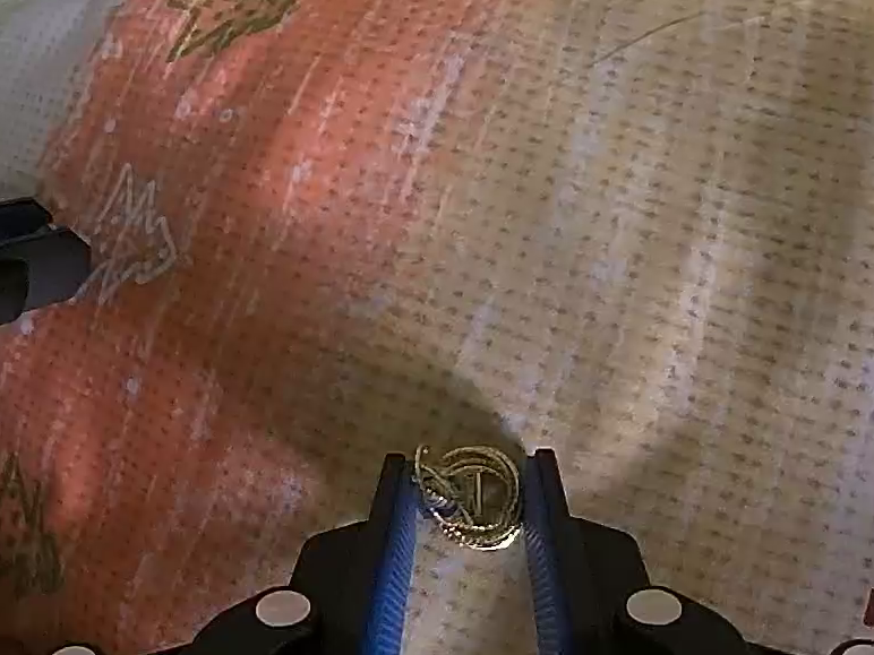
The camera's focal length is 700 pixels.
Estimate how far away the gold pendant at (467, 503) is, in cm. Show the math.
True span ≈ 1.9 cm
Edge pixels: (466, 446), (469, 548)
Span in the image = sqrt((469 - 466)^2 + (548 - 446)^2) = 102 px
Distance from the camera = focal length * true span / span in the image = 700 * 1.9 / 102 = 13.0 cm
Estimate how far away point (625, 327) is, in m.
0.127
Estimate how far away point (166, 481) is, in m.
0.138
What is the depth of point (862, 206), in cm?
12.1
